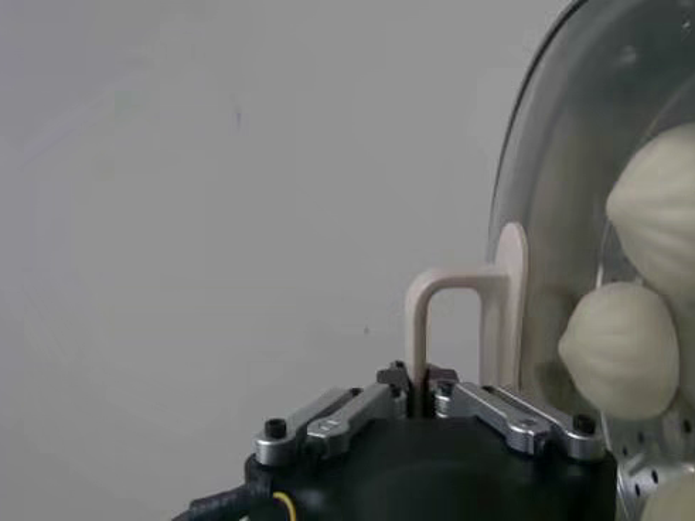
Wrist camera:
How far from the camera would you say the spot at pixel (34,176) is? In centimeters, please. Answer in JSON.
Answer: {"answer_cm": 52.5}
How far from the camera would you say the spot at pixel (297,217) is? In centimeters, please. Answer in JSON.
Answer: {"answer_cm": 50.6}
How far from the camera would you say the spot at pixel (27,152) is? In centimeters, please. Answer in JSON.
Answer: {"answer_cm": 52.4}
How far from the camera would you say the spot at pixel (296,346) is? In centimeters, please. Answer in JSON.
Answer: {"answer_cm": 51.5}
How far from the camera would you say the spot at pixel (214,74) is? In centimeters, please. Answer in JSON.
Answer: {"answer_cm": 50.5}
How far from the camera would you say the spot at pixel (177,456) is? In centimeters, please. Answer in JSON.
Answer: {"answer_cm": 53.3}
